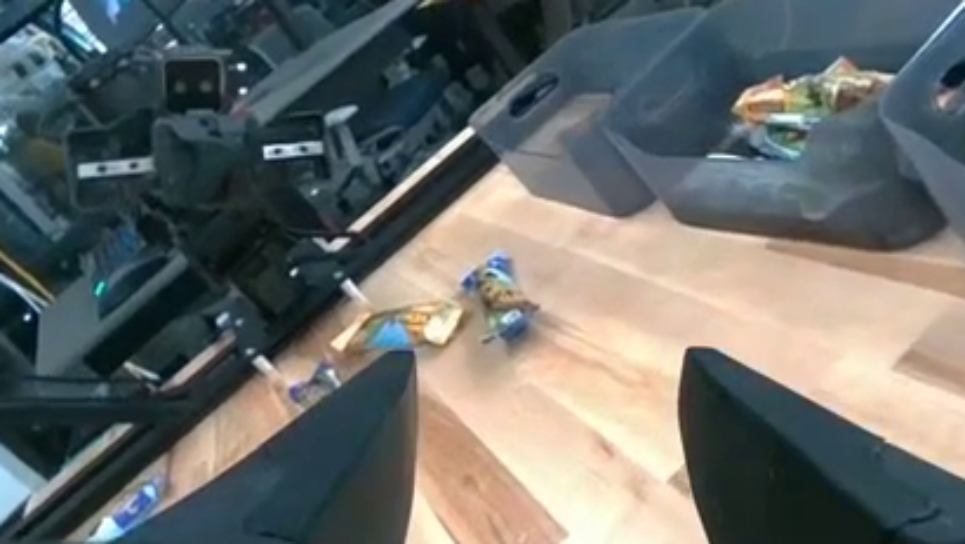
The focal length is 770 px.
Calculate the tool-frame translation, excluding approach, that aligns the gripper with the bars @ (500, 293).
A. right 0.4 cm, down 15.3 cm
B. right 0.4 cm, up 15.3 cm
A. right 0.4 cm, down 15.3 cm
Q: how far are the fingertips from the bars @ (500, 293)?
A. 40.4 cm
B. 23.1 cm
A. 40.4 cm
